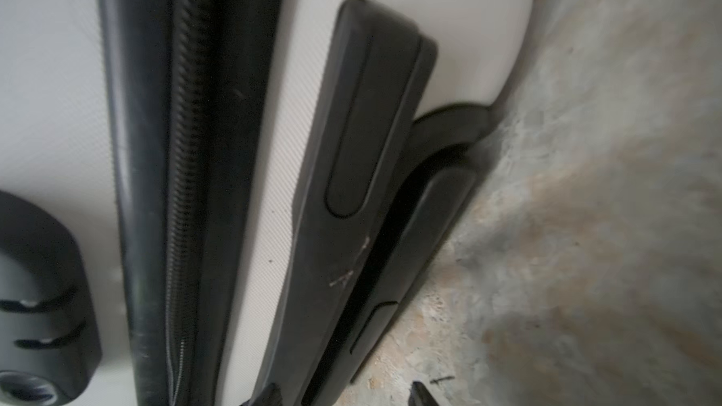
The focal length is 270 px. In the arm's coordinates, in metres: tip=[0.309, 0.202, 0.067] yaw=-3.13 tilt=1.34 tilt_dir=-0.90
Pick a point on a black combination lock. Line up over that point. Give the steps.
Black combination lock: pixel (19, 296)
Spot straight below the gripper: (458, 392)
Gap right in the image ~ 0.004 m
Gap up in the image ~ 0.026 m
Image right, in the arm's axes = (cos(yaw), sin(yaw)) = (cos(-3.13), sin(-3.13)) = (-1.000, -0.012)
Image up, in the arm's axes = (-sin(yaw), cos(yaw)) = (0.012, -1.000)
Move = gap right * image right + gap up * image up = 0.004 * (-1.000, -0.012) + 0.026 * (0.012, -1.000) = (-0.004, -0.026) m
New position = tip + move = (0.309, 0.202) + (-0.004, -0.026) = (0.305, 0.176) m
Length of the move = sqrt((-0.004)**2 + (-0.026)**2) = 0.026 m
Already lined up (within 0.02 m)? 0.026 >= 0.02, so no
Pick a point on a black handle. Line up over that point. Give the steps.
Black handle: pixel (367, 150)
Spot straight below the gripper: (458, 392)
Gap right in the image ~ 0.052 m (measured in the arm's xy plane; from this camera angle, the point appears left of the landing spot)
Gap up in the image ~ 0.055 m
Image right, in the arm's axes = (cos(yaw), sin(yaw)) = (cos(-3.13), sin(-3.13)) = (-1.000, -0.012)
Image up, in the arm's axes = (-sin(yaw), cos(yaw)) = (0.012, -1.000)
Move = gap right * image right + gap up * image up = 0.052 * (-1.000, -0.012) + 0.055 * (0.012, -1.000) = (-0.051, -0.056) m
New position = tip + move = (0.309, 0.202) + (-0.051, -0.056) = (0.258, 0.146) m
Length of the move = sqrt((-0.051)**2 + (-0.056)**2) = 0.076 m
Already lined up (within 0.02 m)? 0.076 >= 0.02, so no
